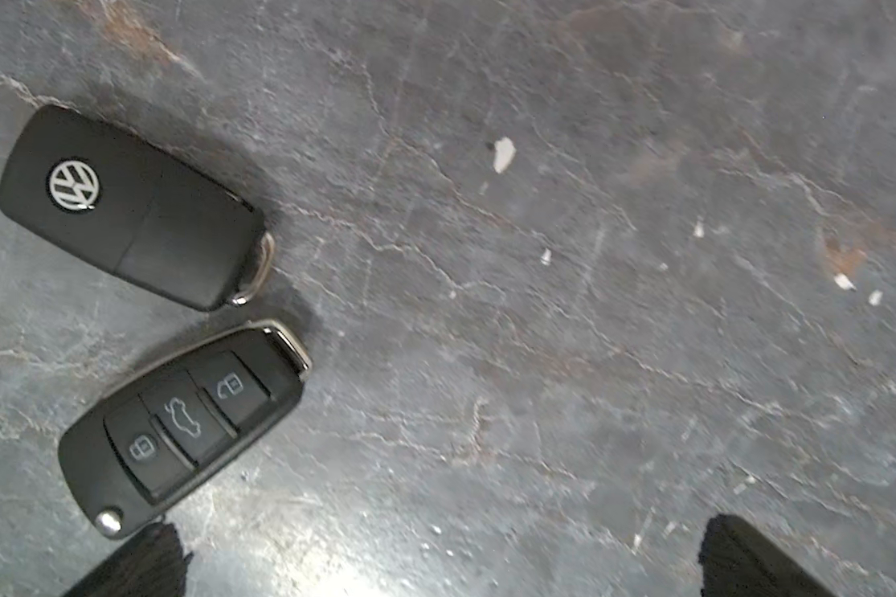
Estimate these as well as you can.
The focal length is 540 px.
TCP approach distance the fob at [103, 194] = 7.1cm
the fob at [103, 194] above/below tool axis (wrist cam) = Up by 3.6cm
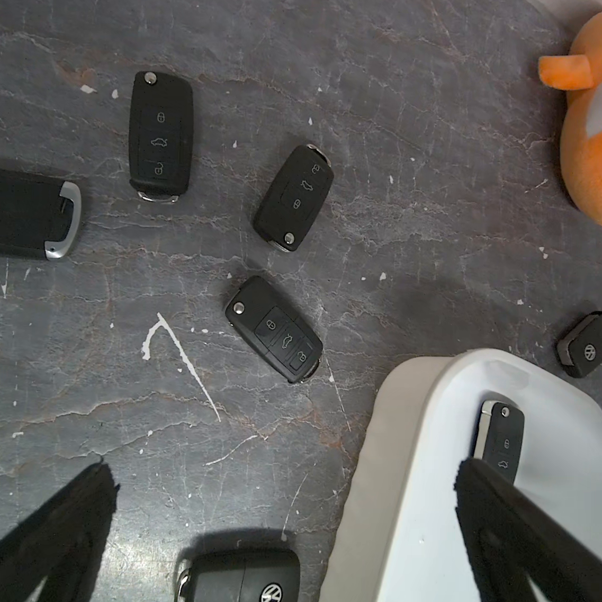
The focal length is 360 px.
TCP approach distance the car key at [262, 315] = 11.7cm
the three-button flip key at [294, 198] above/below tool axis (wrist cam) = Up by 3.3cm
